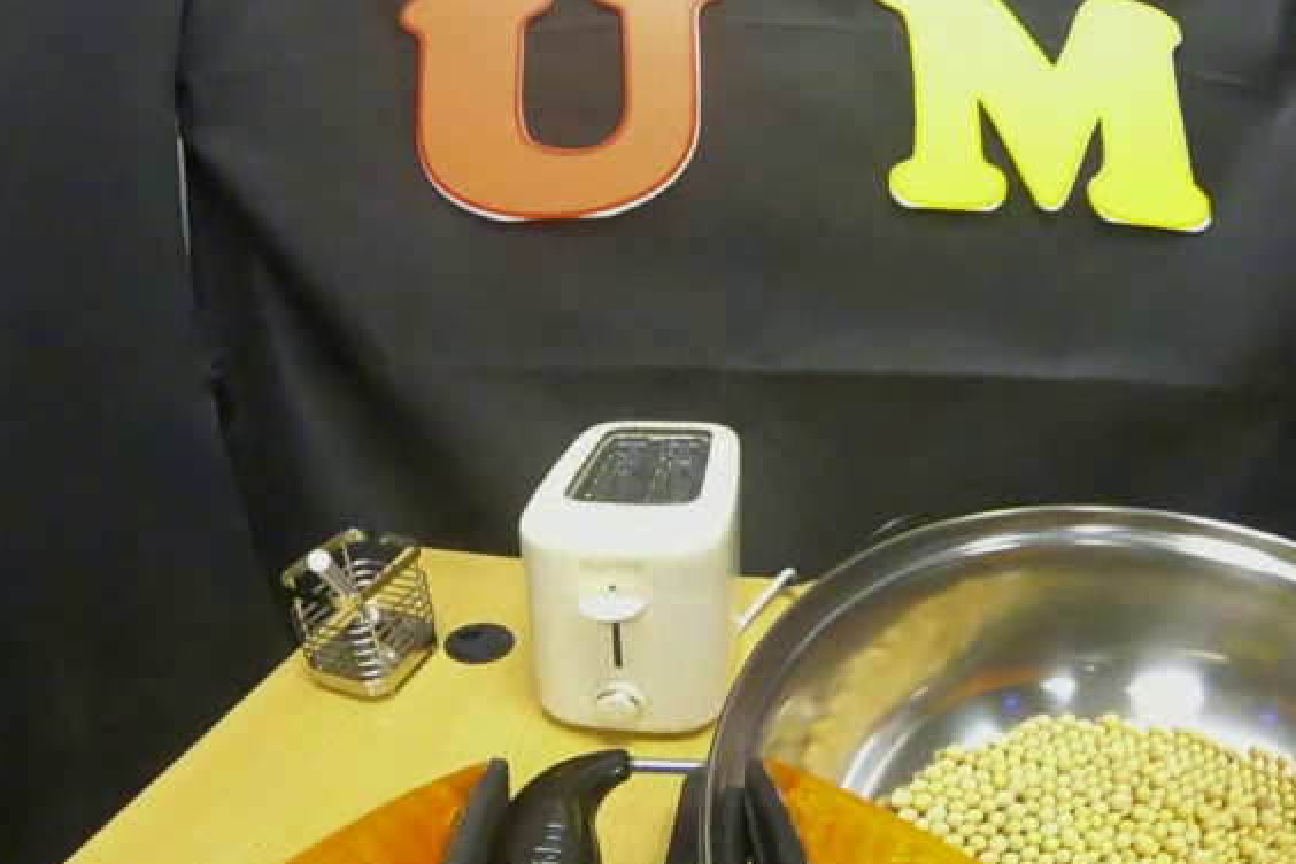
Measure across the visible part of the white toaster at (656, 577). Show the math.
Real span ≈ 11.4 cm
Endpoints: (525, 577), (736, 577)
Apparent span = 736 - 525 = 211 px
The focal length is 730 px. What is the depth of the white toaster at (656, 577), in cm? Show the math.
Distance from the camera = focal length * real span / apparent span = 730 * 11.4 / 211 = 39.4 cm
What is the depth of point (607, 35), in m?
0.581
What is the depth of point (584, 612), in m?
0.380
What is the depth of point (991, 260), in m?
0.605
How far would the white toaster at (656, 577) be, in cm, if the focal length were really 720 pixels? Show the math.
Distance from the camera = focal length * real span / apparent span = 720 * 11.4 / 211 = 38.9 cm
